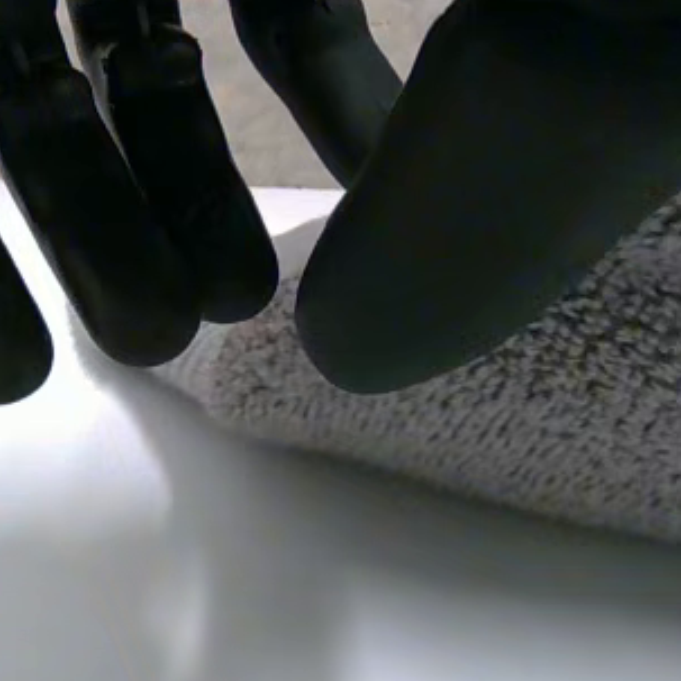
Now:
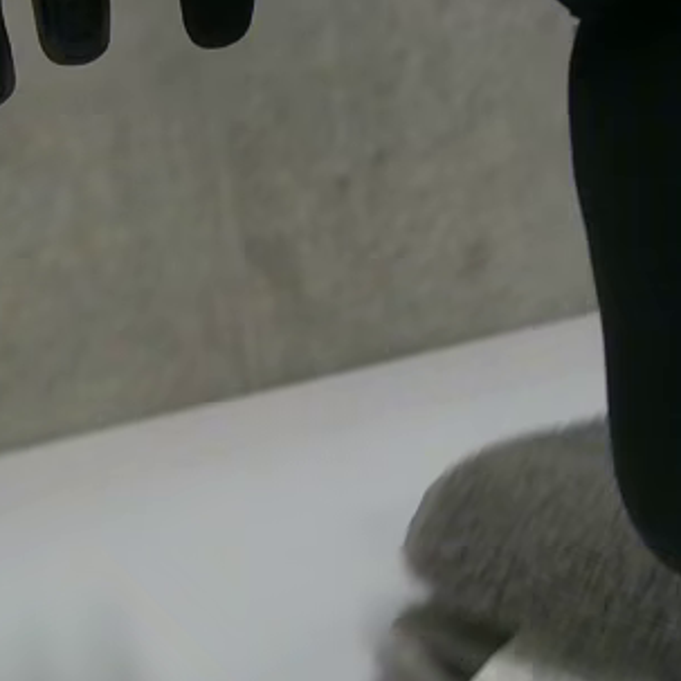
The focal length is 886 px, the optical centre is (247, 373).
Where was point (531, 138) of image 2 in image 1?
out of view
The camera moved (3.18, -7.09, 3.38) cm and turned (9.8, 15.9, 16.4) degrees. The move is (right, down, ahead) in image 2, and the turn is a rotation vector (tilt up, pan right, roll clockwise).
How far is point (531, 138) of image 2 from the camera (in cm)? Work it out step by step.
Same point in image 1: out of view, so can't triangulate
Depth by eye ~ 75.0 cm
